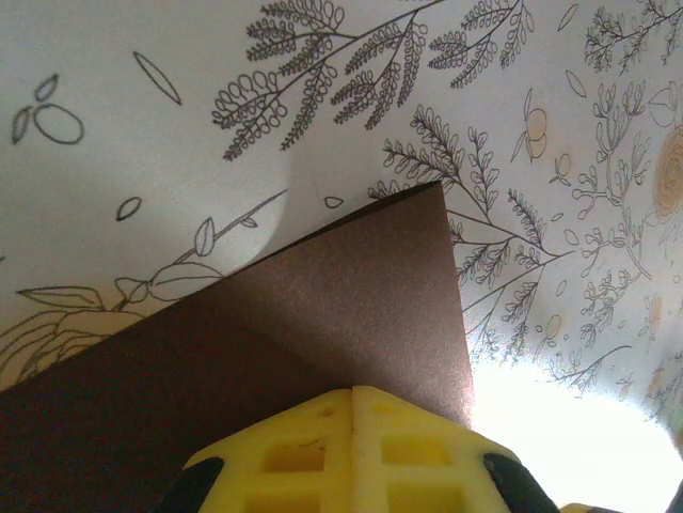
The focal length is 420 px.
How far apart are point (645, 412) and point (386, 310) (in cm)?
21.0

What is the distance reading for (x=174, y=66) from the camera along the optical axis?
6.1cm

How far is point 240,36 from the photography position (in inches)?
2.57

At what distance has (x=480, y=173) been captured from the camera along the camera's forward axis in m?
0.105

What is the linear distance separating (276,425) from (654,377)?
0.230 metres

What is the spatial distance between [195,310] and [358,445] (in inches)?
1.36

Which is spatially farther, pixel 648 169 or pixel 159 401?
pixel 648 169

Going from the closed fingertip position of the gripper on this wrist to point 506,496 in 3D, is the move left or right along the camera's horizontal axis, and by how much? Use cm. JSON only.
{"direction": "right", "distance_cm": 1.9}

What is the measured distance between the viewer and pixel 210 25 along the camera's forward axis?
2.46 inches

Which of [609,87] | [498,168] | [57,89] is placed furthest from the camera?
[609,87]

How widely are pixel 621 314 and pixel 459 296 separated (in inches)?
4.43

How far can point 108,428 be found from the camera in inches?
2.58

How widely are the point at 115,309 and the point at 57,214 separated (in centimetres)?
1.6

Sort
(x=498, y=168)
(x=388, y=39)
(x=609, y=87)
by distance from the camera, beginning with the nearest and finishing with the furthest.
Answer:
(x=388, y=39) → (x=498, y=168) → (x=609, y=87)

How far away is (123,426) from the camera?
67mm

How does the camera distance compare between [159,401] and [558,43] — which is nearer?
[159,401]

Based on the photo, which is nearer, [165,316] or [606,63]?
[165,316]

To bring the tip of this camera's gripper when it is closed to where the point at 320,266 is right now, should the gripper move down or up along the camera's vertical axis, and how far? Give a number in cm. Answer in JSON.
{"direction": "up", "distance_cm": 3.2}

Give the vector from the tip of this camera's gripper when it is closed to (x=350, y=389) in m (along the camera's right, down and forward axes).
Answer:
(-0.001, -0.006, -0.004)

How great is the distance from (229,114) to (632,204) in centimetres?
16.0

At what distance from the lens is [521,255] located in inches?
4.83

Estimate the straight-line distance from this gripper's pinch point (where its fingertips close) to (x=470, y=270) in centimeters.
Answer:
4.7

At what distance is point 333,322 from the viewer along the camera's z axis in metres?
0.086

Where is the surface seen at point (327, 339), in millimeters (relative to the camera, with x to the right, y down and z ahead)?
(-4, 17, 86)

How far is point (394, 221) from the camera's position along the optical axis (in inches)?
3.53

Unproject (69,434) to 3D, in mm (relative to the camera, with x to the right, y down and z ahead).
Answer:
(-42, 27, 63)

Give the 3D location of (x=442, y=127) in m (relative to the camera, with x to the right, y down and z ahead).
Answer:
(0.022, -0.029, 0.094)
